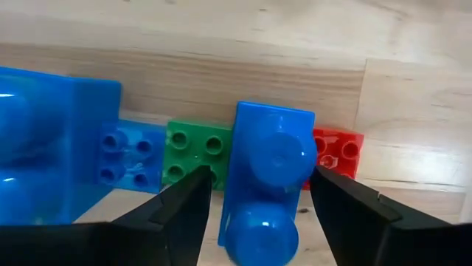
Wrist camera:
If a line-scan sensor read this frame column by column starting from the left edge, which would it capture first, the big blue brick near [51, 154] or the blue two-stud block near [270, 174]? the big blue brick
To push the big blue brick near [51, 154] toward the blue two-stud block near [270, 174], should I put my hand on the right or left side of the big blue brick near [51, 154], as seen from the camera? left
